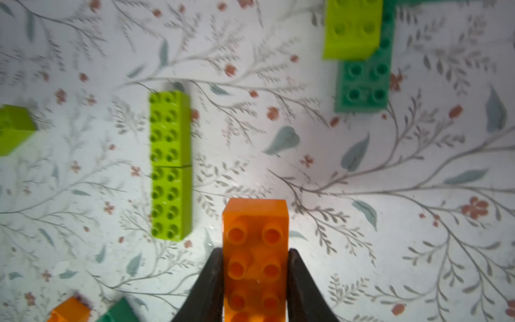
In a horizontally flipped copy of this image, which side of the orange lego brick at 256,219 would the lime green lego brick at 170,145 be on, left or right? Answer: Right.
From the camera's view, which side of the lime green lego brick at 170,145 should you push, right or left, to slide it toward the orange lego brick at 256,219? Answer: Left.
